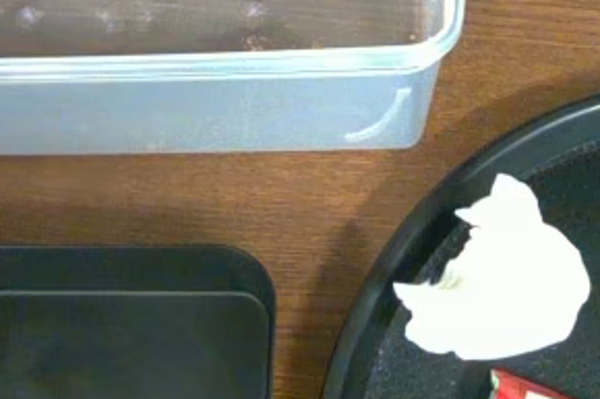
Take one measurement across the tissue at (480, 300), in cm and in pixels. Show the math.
Physical span ≈ 7.4 cm
Edge pixels: (422, 350), (561, 232)
Apparent span = √((561 - 422)² + (350 - 232)²) = 182 px
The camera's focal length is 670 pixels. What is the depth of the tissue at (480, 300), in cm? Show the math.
Distance from the camera = focal length × physical span / apparent span = 670 × 7.4 / 182 = 27.2 cm
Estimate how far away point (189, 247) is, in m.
0.301
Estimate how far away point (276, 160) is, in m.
0.327
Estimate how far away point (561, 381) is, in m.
0.289
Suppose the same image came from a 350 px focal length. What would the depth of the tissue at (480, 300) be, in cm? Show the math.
Distance from the camera = focal length × physical span / apparent span = 350 × 7.4 / 182 = 14.2 cm
